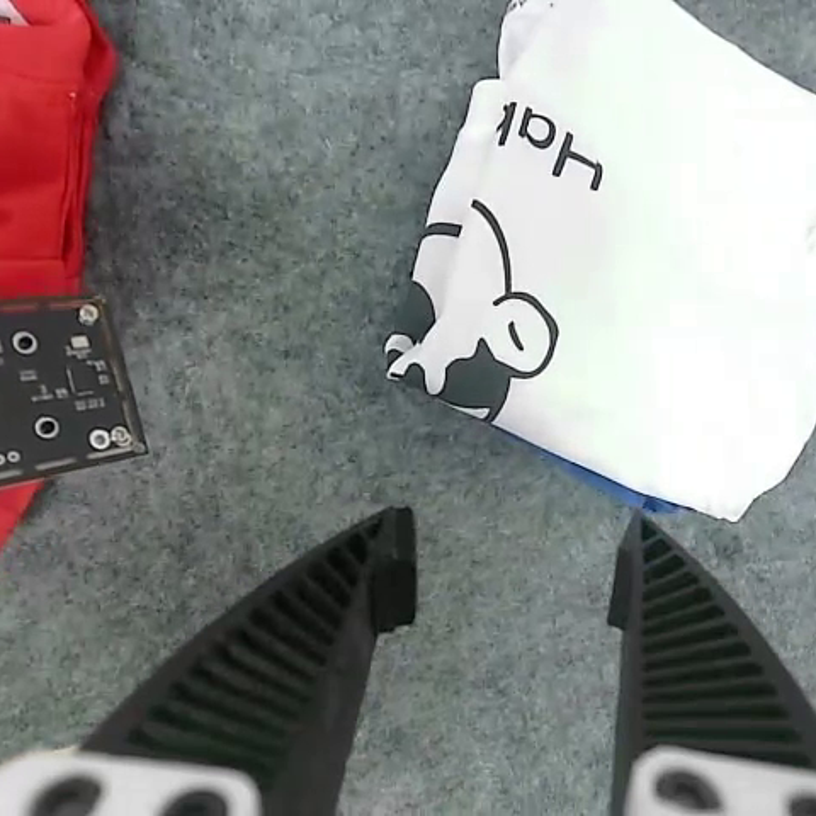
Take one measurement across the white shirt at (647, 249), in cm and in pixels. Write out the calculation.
Real size ≈ 15.6 cm
Edges: (562, 464), (730, 42)
Size in the image = √((730 − 562)² + (464 − 42)²) = 454 px
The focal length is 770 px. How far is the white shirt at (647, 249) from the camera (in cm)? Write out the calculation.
Depth = focal length × real size / size in the image = 770 × 15.6 / 454 = 26.5 cm
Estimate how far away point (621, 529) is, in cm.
30.5
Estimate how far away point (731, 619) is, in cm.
10.3
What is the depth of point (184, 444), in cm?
26.8
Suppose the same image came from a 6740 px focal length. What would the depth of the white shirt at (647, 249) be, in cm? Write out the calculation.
Depth = focal length × real size / size in the image = 6740 × 15.6 / 454 = 231.6 cm
